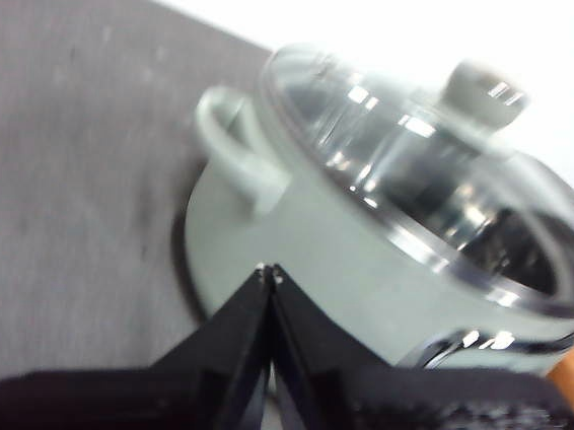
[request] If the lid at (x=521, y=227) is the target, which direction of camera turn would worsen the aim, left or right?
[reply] left
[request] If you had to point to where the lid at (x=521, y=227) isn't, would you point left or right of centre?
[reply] left
